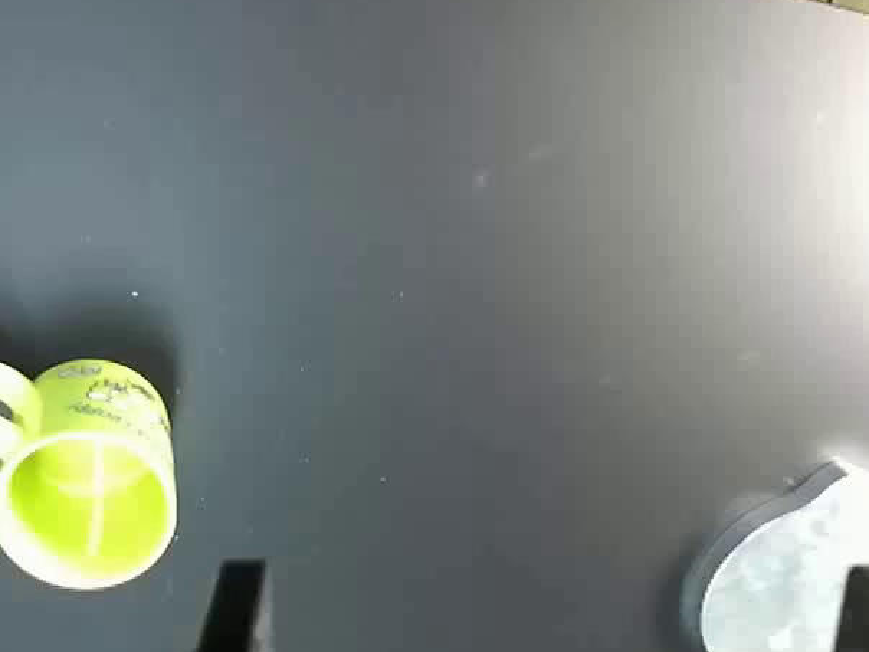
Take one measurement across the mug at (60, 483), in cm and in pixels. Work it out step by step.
Actual span: about 11.7 cm
Edges: (60, 363), (60, 586)
Span in pixels = 586 - 363 = 223 px
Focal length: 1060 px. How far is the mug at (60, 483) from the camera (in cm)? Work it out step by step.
Distance from the camera = focal length * actual span / span in pixels = 1060 * 11.7 / 223 = 55.6 cm
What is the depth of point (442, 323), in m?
0.60
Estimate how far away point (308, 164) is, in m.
0.55
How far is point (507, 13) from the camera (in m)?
0.53
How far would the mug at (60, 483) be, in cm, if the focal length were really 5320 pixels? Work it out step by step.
Distance from the camera = focal length * actual span / span in pixels = 5320 * 11.7 / 223 = 279.1 cm
